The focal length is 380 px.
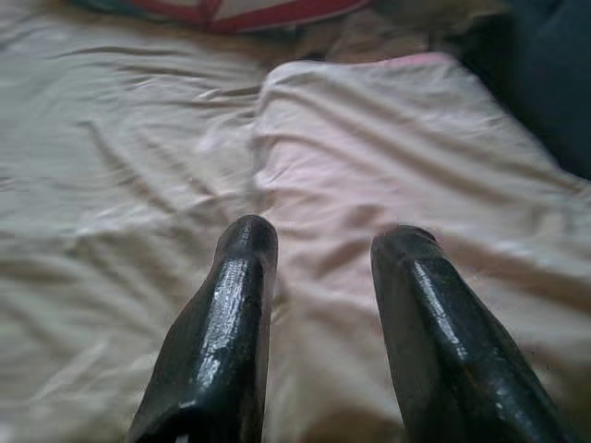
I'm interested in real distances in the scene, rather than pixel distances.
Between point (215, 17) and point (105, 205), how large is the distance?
0.588 m

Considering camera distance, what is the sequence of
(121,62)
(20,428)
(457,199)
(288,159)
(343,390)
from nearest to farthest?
(343,390) < (20,428) < (457,199) < (288,159) < (121,62)

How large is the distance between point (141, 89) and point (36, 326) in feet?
1.660

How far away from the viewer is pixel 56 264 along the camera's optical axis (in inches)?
16.47

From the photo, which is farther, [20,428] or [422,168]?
[422,168]

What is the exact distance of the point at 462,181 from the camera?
414 mm

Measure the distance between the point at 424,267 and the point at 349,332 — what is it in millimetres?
221

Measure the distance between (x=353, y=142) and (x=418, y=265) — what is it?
41.4cm

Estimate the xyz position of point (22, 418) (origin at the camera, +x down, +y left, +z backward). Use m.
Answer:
(0.170, 0.239, -0.314)

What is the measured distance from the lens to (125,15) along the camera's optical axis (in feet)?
2.991

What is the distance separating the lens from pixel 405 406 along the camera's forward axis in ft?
0.246

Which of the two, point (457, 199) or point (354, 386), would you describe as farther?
point (457, 199)

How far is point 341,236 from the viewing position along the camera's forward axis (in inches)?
13.83

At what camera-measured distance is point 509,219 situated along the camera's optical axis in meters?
0.368

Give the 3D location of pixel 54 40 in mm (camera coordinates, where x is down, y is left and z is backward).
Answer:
(-407, 553, -822)

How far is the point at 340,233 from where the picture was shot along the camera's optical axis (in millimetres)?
355

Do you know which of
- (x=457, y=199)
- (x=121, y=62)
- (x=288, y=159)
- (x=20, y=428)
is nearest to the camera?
(x=20, y=428)

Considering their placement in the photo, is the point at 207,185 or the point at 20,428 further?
the point at 207,185

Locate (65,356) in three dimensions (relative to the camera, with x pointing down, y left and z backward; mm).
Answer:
(131, 228, -353)

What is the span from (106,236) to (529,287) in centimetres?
45.0

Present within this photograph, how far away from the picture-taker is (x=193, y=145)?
0.608m

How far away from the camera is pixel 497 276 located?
31.8 centimetres

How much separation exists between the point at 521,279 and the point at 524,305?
0.074ft
